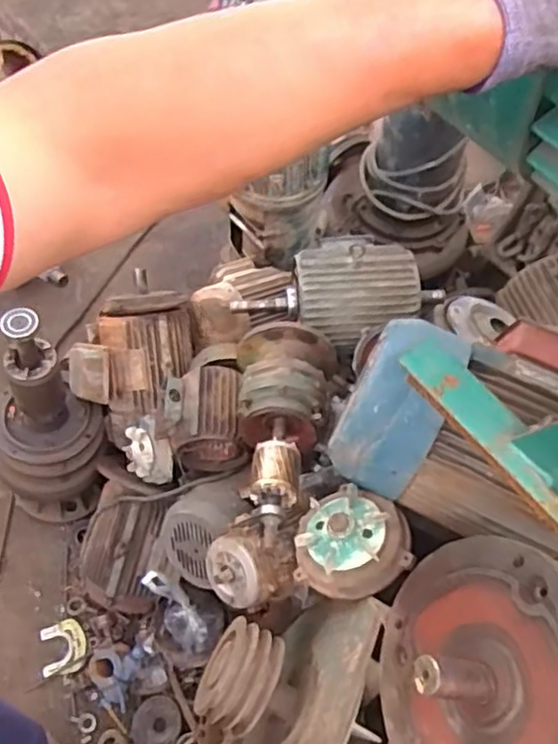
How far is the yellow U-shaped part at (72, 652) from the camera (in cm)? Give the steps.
Edges: (63, 619), (63, 676)
Physical span ≈ 11.9 cm
Span in the image = 676 − 619 = 57 px
Focal length ≈ 660 px
Depth = focal length × physical span / span in the image = 660 × 11.9 / 57 = 137.8 cm
